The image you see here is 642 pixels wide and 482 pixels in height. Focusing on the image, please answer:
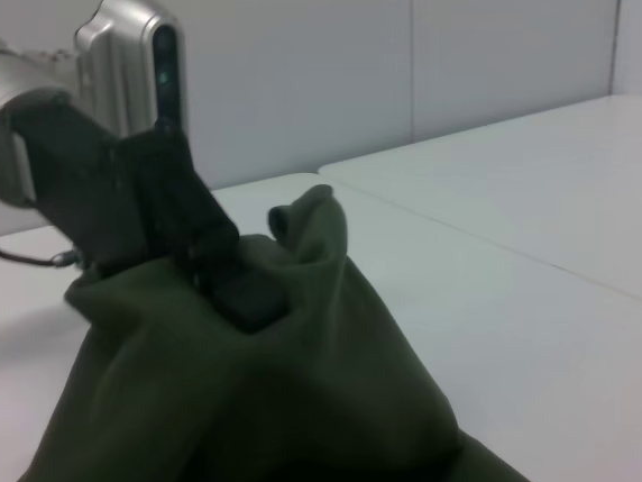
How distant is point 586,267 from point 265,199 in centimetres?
38.5

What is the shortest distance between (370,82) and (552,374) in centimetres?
60.0

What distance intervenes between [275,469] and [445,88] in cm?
78.0

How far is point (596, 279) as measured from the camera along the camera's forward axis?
53.3cm

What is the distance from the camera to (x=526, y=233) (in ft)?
2.080

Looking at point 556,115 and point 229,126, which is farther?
point 556,115

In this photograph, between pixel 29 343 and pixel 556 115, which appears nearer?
pixel 29 343

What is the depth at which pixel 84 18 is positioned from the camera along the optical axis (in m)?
0.728

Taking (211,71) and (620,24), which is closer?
(211,71)

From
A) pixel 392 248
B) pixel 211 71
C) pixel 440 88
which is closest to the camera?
pixel 392 248

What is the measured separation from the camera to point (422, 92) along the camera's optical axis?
3.219ft

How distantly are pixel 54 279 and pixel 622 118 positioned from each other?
822 mm

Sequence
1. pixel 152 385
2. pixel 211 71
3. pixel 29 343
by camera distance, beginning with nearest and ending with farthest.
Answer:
1. pixel 152 385
2. pixel 29 343
3. pixel 211 71

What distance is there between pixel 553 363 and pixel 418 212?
31.0 cm

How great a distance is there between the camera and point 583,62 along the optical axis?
1118mm

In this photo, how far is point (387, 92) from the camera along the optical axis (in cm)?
95.1

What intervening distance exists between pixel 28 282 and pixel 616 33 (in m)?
0.974

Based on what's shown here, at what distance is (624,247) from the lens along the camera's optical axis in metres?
0.584

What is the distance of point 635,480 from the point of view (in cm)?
32.6

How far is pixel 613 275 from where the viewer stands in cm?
53.6

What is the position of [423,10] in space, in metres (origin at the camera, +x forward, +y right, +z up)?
(0.936, 0.139, 0.312)

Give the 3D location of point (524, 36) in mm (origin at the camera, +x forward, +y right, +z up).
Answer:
(1040, 306, 307)

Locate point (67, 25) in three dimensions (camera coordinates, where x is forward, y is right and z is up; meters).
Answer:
(0.722, -0.266, 0.226)
